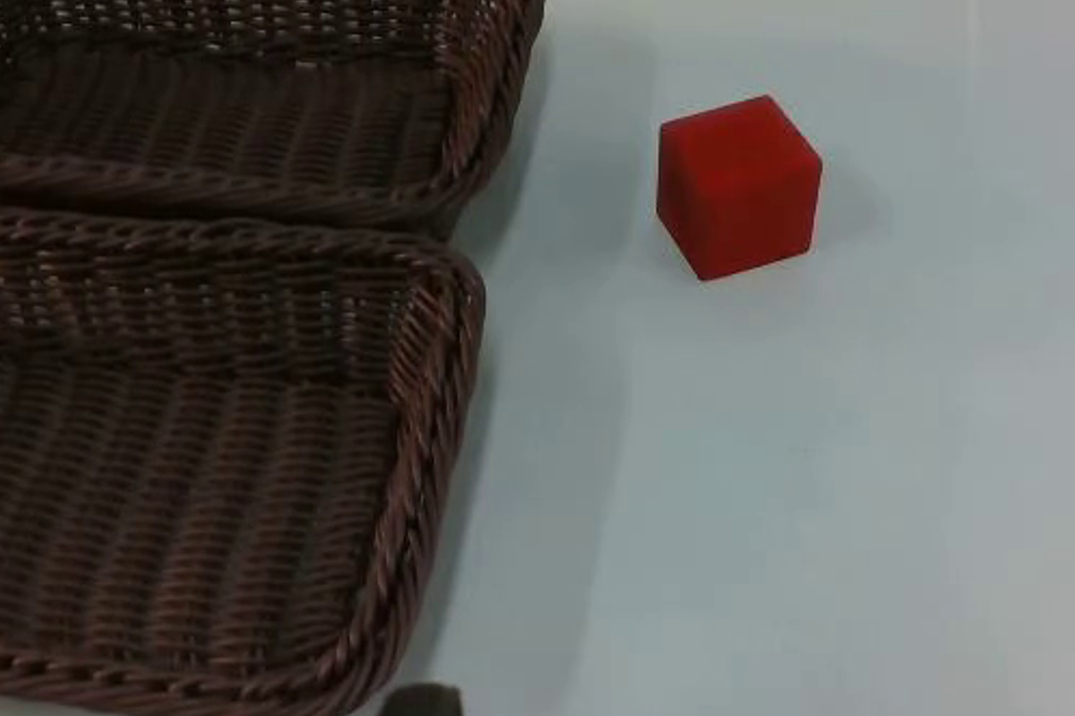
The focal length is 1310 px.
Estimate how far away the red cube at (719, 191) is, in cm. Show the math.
Real span ≈ 7.1 cm
Edge pixels: (659, 208), (822, 165)
Apparent span = √((822 - 659)² + (208 - 165)²) = 169 px
Distance from the camera = focal length × real span / apparent span = 1310 × 7.1 / 169 = 55.0 cm
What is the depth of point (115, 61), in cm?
64.1
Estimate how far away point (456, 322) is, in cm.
44.7
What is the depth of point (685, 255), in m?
0.551
